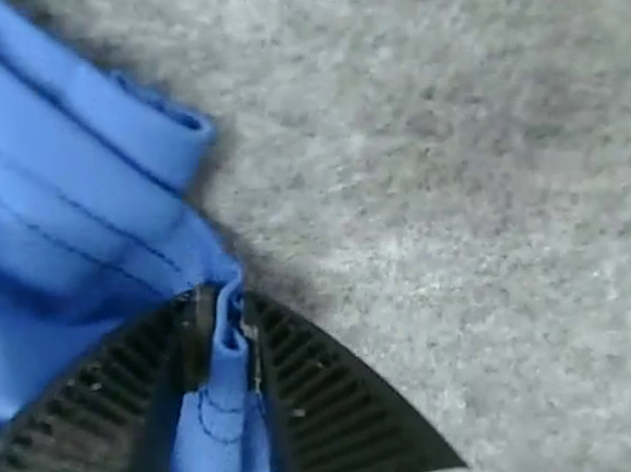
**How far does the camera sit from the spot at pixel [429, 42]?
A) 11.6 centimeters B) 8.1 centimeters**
A

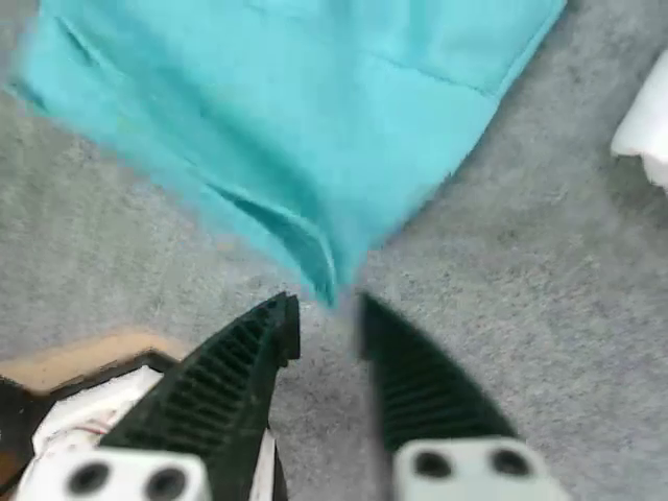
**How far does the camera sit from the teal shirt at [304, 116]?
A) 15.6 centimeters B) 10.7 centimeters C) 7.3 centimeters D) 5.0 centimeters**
A

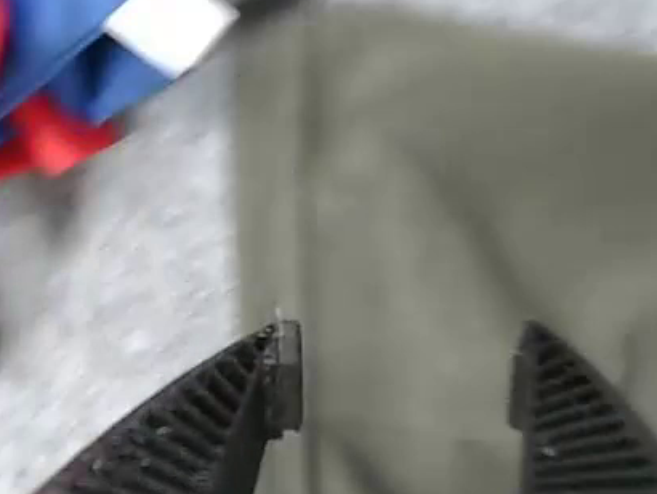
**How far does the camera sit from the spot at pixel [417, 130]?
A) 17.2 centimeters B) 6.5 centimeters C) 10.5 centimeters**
A

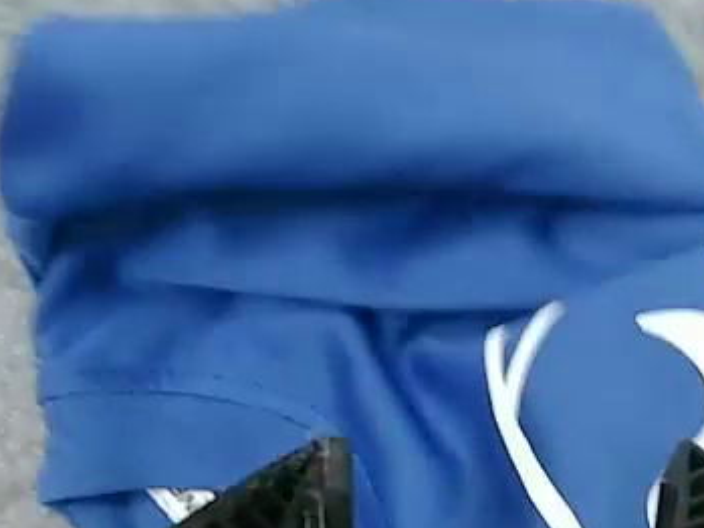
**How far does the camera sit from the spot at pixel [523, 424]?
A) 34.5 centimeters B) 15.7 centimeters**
B

